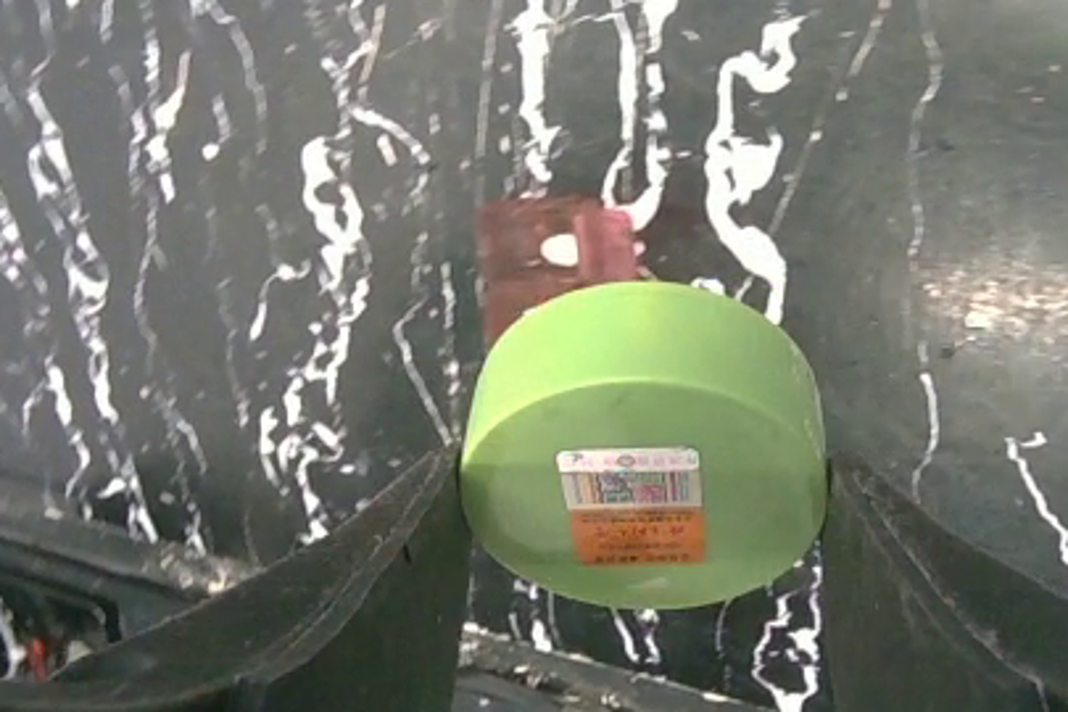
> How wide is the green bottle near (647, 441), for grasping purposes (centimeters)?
approx. 4.5 cm
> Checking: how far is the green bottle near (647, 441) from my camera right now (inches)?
approx. 5.0 in
